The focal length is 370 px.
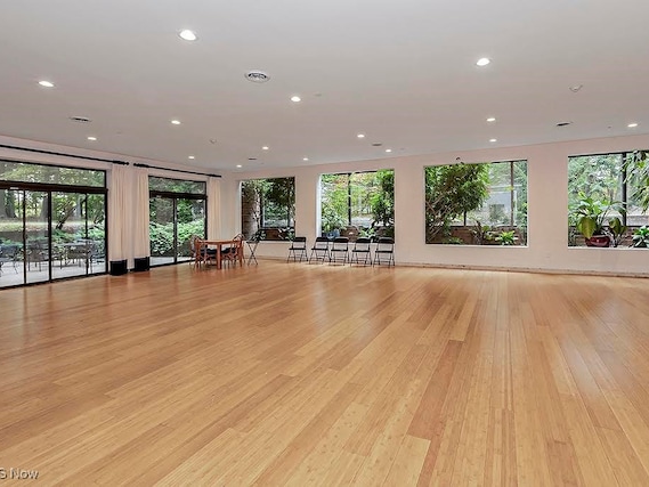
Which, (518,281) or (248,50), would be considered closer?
(248,50)

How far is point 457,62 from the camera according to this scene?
3.85 meters

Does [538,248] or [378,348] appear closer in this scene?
[378,348]

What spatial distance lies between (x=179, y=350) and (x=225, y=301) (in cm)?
211

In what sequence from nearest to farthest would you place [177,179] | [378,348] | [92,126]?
1. [378,348]
2. [92,126]
3. [177,179]

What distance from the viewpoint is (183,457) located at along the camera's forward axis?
1.86 m

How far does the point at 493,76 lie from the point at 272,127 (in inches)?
146

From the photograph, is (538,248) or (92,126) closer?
(92,126)

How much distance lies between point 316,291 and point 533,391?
163 inches

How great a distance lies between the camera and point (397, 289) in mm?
6376

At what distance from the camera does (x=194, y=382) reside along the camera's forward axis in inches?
108

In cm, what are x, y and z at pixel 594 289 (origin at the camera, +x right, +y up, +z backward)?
(464, -78, -613)

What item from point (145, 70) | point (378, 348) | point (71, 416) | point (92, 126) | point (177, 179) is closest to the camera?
point (71, 416)

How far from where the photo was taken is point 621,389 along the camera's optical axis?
2461mm

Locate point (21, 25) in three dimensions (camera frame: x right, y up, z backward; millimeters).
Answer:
(-2569, 1849, -3241)

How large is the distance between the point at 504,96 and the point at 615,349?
337 cm

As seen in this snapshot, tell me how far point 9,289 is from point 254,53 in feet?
22.1

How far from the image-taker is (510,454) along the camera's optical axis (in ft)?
5.94

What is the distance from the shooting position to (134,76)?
432 centimetres

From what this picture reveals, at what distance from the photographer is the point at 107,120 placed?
6081 mm

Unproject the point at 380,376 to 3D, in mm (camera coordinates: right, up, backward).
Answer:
(426, -1010, -2769)

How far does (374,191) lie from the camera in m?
10.5

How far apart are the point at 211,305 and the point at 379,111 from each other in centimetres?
377
